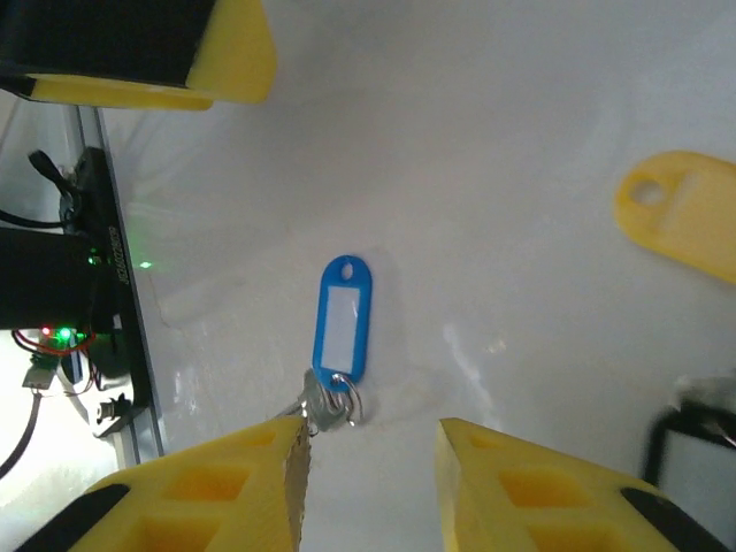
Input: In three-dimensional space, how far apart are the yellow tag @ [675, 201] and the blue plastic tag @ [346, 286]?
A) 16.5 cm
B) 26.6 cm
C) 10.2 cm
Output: C
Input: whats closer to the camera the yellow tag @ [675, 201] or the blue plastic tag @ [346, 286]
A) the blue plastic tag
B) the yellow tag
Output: B
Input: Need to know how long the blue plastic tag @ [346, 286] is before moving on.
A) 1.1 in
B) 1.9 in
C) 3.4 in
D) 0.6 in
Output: B
